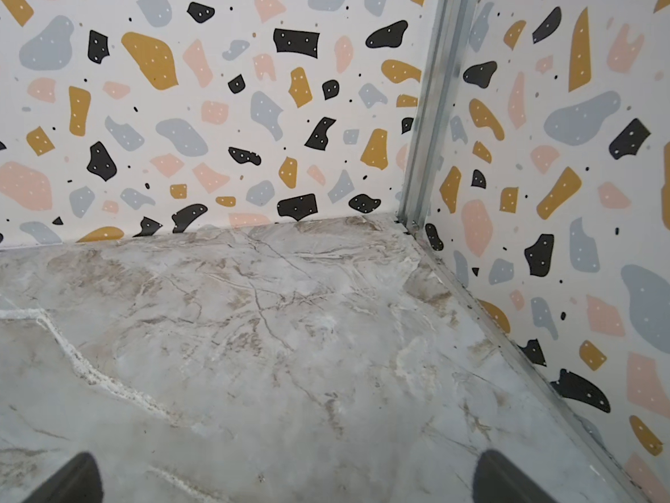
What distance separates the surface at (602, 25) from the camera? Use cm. about 32.8 centimeters
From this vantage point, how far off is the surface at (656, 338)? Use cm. about 31.3 centimeters
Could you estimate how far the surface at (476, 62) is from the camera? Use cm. about 45.0 centimeters
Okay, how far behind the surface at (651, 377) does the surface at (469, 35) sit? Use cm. about 13.6 centimeters
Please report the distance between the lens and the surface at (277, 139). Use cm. about 47.5 centimeters
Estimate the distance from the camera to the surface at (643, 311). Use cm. about 31.9 centimeters
